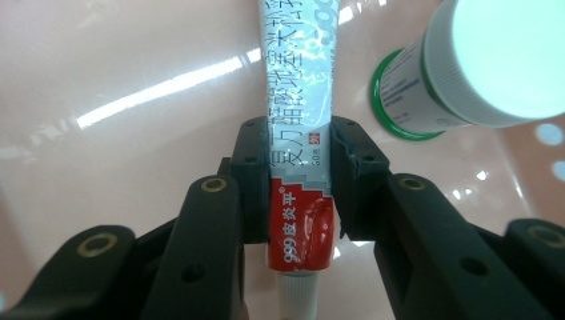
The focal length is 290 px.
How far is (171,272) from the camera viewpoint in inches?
2.05

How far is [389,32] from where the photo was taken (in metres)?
0.122

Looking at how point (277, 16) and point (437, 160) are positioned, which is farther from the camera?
point (437, 160)

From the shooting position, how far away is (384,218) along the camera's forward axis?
3.05 inches

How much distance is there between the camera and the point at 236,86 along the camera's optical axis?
118 millimetres

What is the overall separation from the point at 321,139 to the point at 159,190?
6.8 cm

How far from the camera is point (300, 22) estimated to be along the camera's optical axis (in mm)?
90

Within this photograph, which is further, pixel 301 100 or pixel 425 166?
pixel 425 166

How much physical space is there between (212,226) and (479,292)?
0.167 feet

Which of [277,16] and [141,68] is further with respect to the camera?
[141,68]

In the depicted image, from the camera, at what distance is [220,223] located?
6.5 cm

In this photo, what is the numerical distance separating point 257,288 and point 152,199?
5.5 cm

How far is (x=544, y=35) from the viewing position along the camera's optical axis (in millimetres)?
69

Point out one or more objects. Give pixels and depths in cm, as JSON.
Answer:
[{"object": "white-capped bottle", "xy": [467, 66], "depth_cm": 6.8}]

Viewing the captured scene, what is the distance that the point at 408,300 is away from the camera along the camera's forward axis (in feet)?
0.211

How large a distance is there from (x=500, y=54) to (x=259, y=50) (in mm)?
82

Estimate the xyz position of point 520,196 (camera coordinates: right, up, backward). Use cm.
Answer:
(10.3, -1.6, -12.4)

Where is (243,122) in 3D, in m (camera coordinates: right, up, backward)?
(-0.016, 0.016, -0.118)
